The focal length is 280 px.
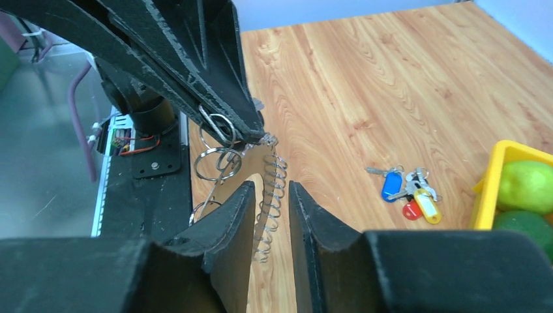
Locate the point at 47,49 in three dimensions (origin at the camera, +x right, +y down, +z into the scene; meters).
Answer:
(-0.480, -0.224, 0.586)

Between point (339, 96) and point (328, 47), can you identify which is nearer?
point (339, 96)

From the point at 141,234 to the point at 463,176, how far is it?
45.4cm

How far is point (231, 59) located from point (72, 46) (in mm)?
639

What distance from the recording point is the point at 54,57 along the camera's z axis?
22.82 inches

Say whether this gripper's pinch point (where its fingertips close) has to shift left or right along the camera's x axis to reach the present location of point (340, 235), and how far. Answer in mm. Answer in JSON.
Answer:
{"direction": "right", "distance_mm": 24}

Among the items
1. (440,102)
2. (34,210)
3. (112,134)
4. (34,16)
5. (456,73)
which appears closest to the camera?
(34,16)

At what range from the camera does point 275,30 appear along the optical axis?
2.052 ft

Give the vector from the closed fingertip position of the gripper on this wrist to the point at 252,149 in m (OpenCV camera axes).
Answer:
(-0.005, -0.021, -0.007)

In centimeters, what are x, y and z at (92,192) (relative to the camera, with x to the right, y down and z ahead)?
(-25.9, 5.4, 39.6)

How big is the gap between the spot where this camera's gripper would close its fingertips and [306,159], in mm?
282

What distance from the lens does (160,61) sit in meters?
0.112

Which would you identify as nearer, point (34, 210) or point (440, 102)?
point (34, 210)

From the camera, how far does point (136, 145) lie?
17.12 inches

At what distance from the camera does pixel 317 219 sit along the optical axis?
90 millimetres

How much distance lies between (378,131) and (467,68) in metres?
0.262

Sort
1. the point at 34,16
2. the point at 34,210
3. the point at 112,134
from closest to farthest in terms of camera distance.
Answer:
1. the point at 34,16
2. the point at 34,210
3. the point at 112,134

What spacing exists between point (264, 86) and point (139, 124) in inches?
8.92

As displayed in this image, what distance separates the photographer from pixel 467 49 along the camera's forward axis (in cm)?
57.7

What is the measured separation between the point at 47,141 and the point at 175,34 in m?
0.463

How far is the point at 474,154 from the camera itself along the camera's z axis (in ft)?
1.392

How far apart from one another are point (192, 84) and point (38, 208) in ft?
1.341

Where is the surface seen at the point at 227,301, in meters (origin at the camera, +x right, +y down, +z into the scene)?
(-0.011, 0.036, 0.069)

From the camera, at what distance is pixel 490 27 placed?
0.621m

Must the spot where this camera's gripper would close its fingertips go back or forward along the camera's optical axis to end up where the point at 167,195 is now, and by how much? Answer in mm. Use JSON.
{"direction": "forward", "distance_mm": 241}

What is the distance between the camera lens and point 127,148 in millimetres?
438
